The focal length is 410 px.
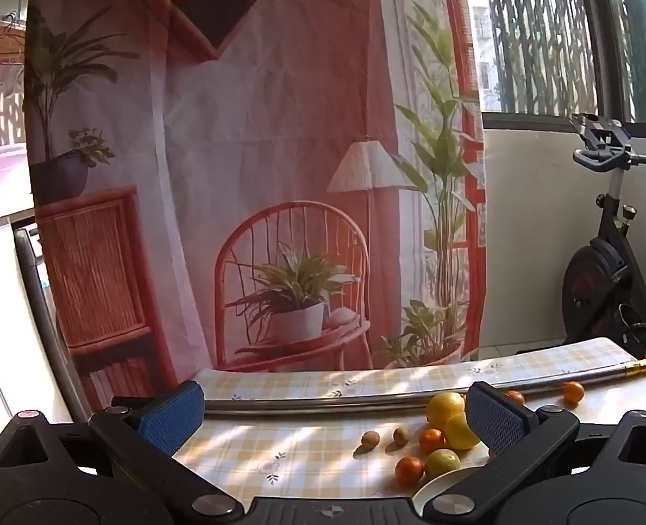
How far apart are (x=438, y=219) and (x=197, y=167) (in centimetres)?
69.4

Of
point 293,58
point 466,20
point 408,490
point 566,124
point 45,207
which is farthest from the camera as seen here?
point 566,124

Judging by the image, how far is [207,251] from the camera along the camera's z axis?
0.821 meters

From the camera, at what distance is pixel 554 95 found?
1.552 meters

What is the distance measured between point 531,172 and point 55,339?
189.4 centimetres

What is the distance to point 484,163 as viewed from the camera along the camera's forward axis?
3.986ft

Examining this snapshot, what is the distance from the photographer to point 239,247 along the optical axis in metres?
0.853

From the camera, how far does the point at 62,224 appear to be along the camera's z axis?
0.649 metres

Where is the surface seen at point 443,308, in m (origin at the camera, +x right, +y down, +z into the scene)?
(0.373, 0.140, 1.220)

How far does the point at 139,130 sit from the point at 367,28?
60.9cm

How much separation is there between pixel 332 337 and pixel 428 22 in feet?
3.073

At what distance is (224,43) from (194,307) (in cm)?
56.3

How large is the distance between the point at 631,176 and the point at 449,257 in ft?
3.082

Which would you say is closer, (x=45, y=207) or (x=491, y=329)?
(x=45, y=207)

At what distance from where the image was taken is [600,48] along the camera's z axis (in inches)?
55.97

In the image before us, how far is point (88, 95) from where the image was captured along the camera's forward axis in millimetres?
632

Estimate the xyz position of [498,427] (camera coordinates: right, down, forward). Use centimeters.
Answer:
(5.1, 4.8, 10.4)

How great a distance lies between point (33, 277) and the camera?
102.3 cm

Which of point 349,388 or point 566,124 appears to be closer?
point 349,388

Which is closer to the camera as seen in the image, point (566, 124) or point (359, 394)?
point (359, 394)

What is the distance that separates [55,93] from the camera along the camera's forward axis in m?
0.597

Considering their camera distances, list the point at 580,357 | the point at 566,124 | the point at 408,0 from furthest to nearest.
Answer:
the point at 566,124 → the point at 408,0 → the point at 580,357

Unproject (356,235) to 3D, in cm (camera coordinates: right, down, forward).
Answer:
(8.1, -6.7, 100.5)
